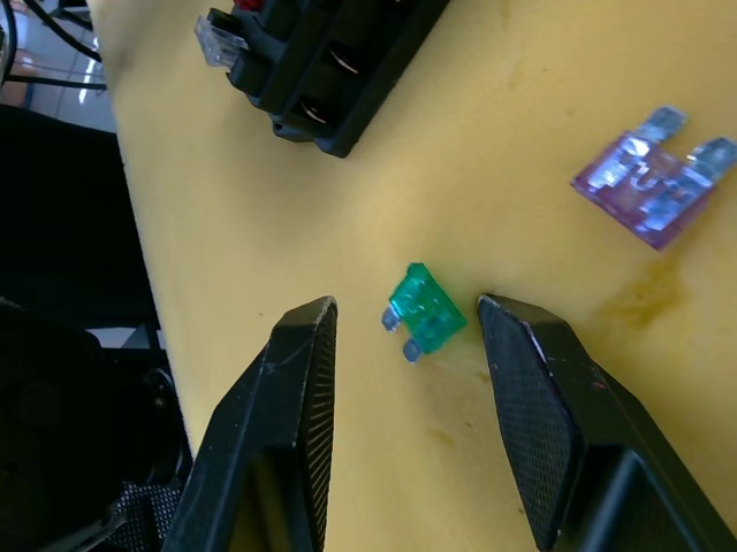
What's the depth to the green fuse seen at <424, 308>? Answer: The camera is 10.3 centimeters from the green fuse seen at <424, 308>.
Quick one: depth of the purple fuse seen at <656, 184>? Answer: 7.4 centimeters.
closest to cam between the spot at <294, 395> and the spot at <507, 146>? Answer: the spot at <294, 395>
Give me the depth of the spot at <160, 281>. Answer: Estimated at 20.7 centimeters.
How far does the camera sit from the spot at <242, 33>? Answer: It's roughly 11.6 centimeters from the lens.
camera to the spot at <562, 182> distance pls Answer: Approximately 8.9 centimeters.
Hey, which is nearer the camera, the spot at <179, 270> or the spot at <551, 335>? Answer: Closer: the spot at <551, 335>
